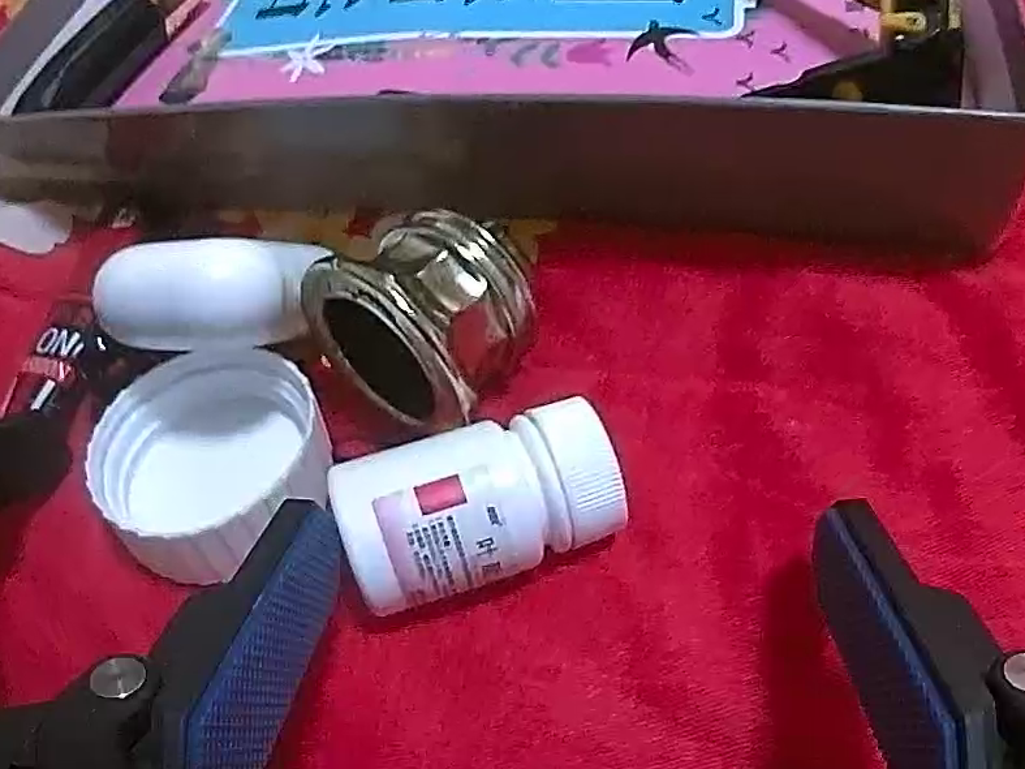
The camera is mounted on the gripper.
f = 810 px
Q: Estimate depth: the grey shallow box at 788,167. Roughly is fine.
A: 0.15 meters
Q: Quick question, how long is the white pill bottle at 440,514? Roughly is fine.
A: 0.05 meters
Q: Measure the grey shallow box at 788,167 to the white cap at 571,432, straight line. Roughly is fine.
A: 0.07 meters
